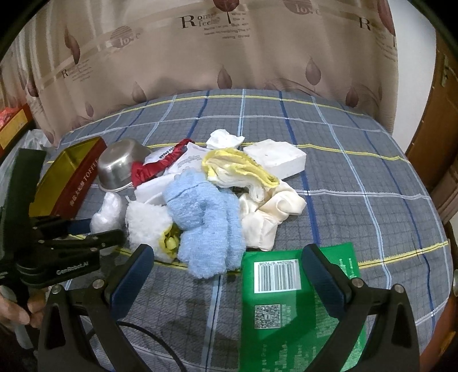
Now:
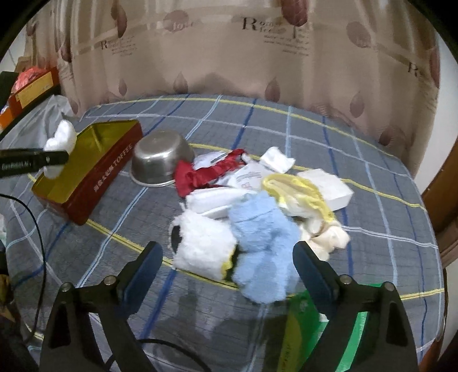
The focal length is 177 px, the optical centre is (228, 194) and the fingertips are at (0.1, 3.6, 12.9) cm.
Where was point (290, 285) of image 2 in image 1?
[231, 257]
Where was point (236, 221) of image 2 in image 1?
[167, 201]
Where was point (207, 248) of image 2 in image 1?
[146, 230]
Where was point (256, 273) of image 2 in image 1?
[193, 248]
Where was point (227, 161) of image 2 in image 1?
[173, 153]
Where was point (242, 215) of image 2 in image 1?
[169, 194]
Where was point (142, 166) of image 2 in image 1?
[105, 176]
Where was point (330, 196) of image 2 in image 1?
[277, 162]
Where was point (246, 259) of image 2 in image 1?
[185, 236]
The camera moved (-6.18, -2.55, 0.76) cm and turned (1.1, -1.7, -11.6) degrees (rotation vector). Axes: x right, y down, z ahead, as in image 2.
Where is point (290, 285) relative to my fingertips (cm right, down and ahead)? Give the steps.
Match in image 1: (231, 257)
Lens distortion: too large to triangulate
Estimated depth ≈ 14.1 cm
Right of the camera ≈ 5.8 cm
Down from the camera ≈ 8.4 cm
Offset = (right, down, depth) − fingertips = (5.8, 8.4, 14.1) − (0.1, 3.6, 12.9) = (5.7, 4.8, 1.2) cm
Between the fingers? no
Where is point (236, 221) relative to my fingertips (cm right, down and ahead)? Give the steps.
Match in image 1: (167, 201)
Lens distortion: small
With the camera's turn undone = (167, 201) rotated by (-1.1, 1.7, 11.6) degrees = (172, 193)
Shift in x = 172 − 236 = -64 px
Pixels from centre = 172 − 228 = -56 px
Depth = (focal length × move right − pixels from centre × move ahead) / shift = (177 × (-6.18) − (-56) × 0.76) / (-64) = (-1093.86 − (-42.56)) / (-64) = -1051.3 / (-64) = 16.4 cm
Right of the camera = (x − centre x) × depth / focal length = (236 − 228) × 16.4 / 177 = 0.7 cm
Down from the camera = (y − centre y) × depth / focal length = (221 − 194) × 16.4 / 177 = 2.5 cm
Offset = (right, down, depth) − fingertips = (0.7, 2.5, 16.4) − (0.1, 3.6, 12.9) = (0.6, -1.1, 3.5) cm
Between the fingers? no
